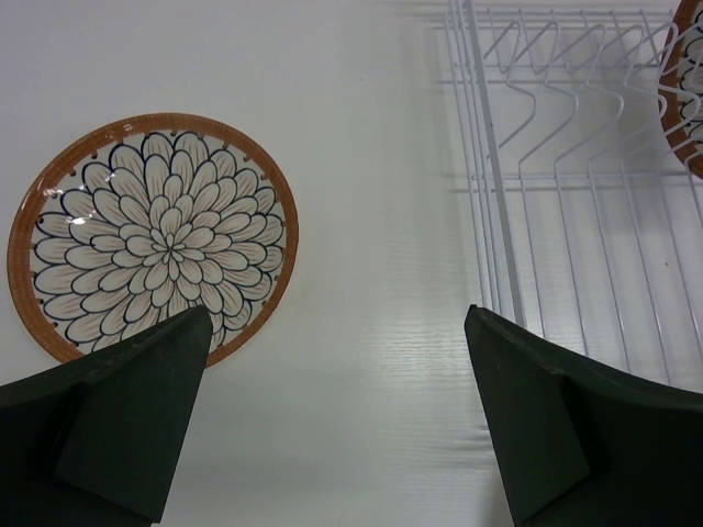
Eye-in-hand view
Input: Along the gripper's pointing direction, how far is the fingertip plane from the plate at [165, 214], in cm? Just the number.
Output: 16.8
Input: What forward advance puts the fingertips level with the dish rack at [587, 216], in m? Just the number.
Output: 0.187
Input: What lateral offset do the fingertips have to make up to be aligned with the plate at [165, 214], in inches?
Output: left by 5.6
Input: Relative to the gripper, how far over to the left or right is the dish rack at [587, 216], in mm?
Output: right by 209
